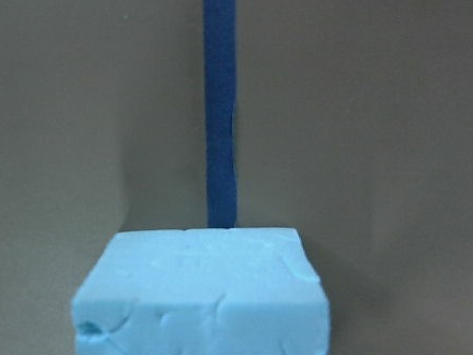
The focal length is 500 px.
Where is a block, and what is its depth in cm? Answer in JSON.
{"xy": [202, 325], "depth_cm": 11.2}
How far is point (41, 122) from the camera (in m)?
0.172
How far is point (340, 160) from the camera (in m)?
0.162
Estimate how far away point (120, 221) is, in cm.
17.5
